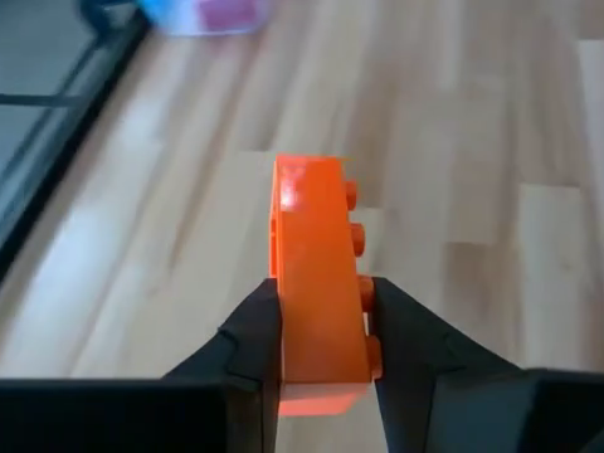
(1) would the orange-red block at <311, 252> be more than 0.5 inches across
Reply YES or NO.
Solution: YES
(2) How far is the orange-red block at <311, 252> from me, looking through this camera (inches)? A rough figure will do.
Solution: 4 inches
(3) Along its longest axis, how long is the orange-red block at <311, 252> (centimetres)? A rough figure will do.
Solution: 7 centimetres
